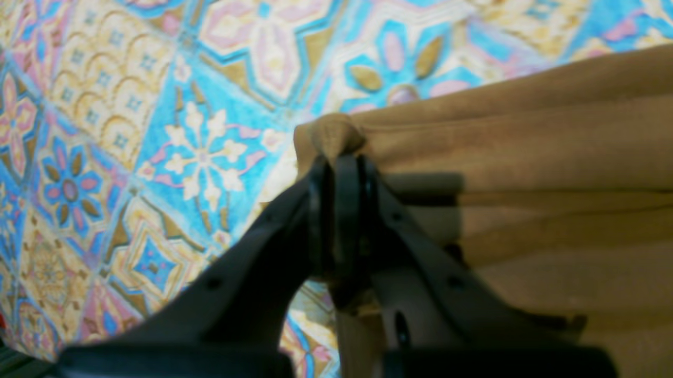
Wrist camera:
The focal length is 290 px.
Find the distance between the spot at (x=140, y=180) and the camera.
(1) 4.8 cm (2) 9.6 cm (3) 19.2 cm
(3)

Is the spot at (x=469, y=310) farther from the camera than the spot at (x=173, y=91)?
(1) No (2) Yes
(1)

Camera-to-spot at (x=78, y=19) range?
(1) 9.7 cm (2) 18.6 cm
(2)

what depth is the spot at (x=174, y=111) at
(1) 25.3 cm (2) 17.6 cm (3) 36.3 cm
(2)

